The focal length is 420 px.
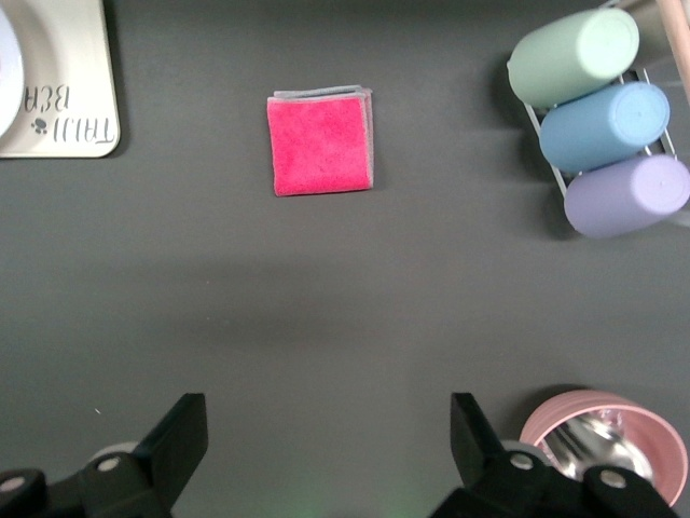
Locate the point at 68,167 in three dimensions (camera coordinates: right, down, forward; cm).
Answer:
(-36.6, -12.1, 54.0)

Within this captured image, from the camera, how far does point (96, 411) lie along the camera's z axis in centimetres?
62.7

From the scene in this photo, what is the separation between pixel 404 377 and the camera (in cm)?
58.8

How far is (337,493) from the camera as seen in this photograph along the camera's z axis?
0.642m

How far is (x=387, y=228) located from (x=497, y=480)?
1.477ft

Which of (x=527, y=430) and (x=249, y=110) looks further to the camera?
(x=527, y=430)

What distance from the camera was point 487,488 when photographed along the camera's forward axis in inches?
3.69

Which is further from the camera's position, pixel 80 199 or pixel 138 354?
pixel 138 354

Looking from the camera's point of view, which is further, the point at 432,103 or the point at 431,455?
the point at 431,455

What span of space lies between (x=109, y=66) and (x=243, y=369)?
42.9cm

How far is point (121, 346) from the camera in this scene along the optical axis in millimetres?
599

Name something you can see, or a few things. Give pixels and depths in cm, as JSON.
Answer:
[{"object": "pink bowl", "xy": [604, 448], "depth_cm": 51.7}, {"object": "folded pink cloth", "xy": [319, 142], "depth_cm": 49.6}]

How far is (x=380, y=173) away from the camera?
0.520 m

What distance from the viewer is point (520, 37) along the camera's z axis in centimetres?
47.5

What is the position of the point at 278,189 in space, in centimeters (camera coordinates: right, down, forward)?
(-8.6, -8.8, 51.5)

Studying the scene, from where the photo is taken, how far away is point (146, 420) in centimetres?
62.7

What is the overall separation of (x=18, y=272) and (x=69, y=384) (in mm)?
179

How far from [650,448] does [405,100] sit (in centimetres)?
52.9
